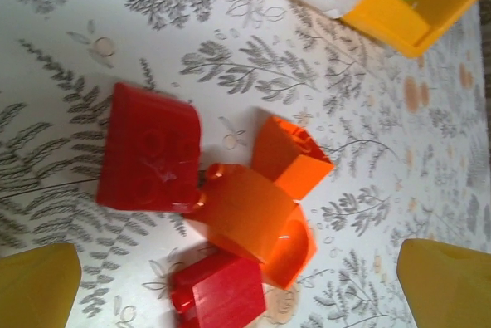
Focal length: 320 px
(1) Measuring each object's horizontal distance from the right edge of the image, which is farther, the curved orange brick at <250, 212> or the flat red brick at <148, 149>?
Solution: the flat red brick
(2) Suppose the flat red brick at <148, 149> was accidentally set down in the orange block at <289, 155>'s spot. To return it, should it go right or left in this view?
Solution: left
